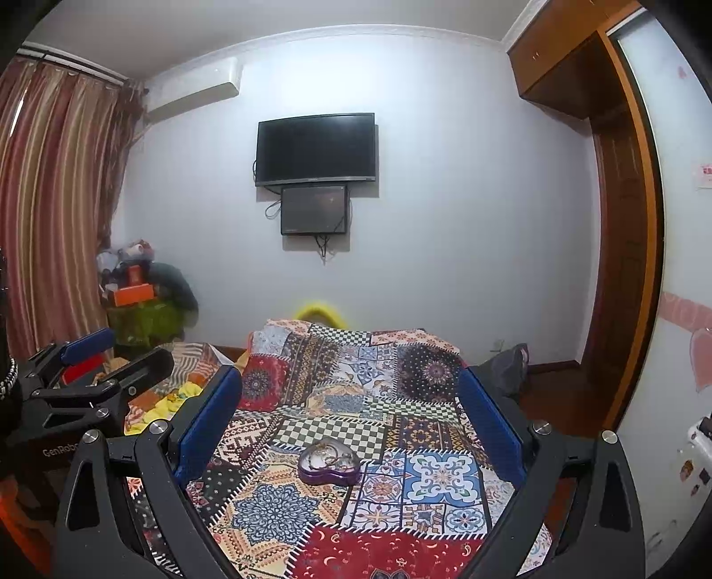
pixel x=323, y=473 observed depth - 0.36 meters
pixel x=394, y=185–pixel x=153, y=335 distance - 1.62 meters
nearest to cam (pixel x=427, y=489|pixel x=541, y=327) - pixel x=427, y=489
